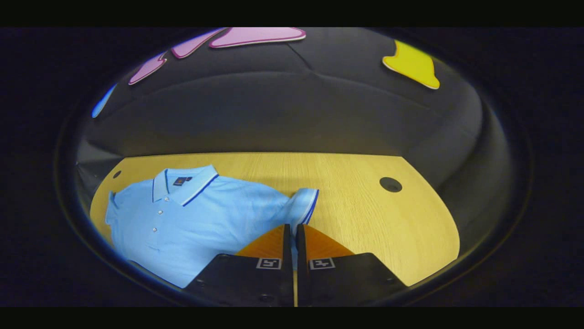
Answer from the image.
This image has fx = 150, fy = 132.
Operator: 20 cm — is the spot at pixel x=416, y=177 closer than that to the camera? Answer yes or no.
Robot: No.
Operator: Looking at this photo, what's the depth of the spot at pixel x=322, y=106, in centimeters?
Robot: 26.0
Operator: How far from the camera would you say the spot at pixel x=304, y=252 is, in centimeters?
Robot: 8.5
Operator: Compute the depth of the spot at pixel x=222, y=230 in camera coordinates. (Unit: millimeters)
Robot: 177
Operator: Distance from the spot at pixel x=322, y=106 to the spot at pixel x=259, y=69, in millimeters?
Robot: 145
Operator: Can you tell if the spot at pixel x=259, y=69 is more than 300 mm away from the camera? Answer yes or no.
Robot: No.
